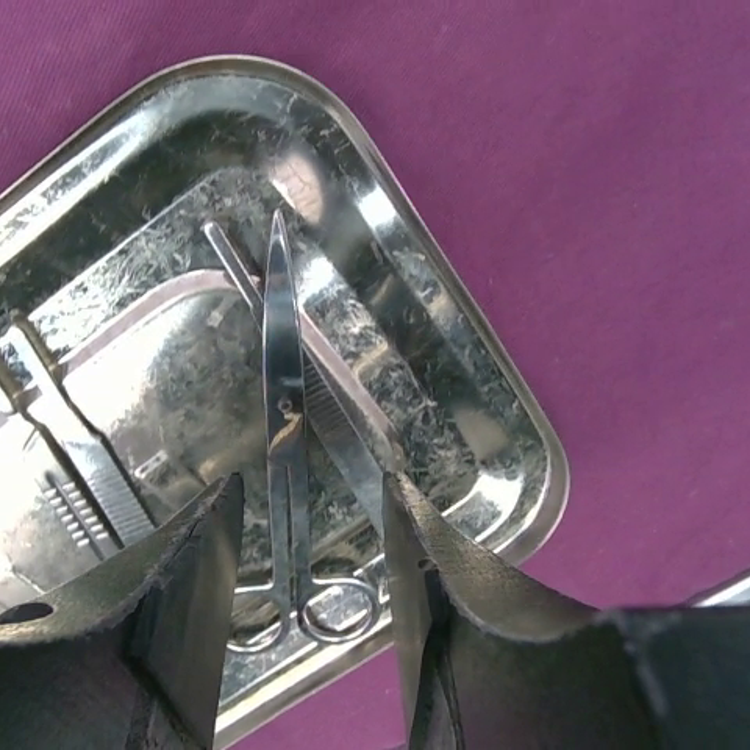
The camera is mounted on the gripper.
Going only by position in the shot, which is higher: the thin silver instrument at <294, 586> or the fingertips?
The fingertips
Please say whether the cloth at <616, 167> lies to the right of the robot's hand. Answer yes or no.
Yes
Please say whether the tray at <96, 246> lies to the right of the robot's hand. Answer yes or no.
No
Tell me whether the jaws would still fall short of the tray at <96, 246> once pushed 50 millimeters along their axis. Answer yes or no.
No
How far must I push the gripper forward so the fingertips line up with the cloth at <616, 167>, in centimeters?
Approx. 5.8 centimeters
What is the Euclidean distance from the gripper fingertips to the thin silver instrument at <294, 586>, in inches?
Approx. 2.3 inches
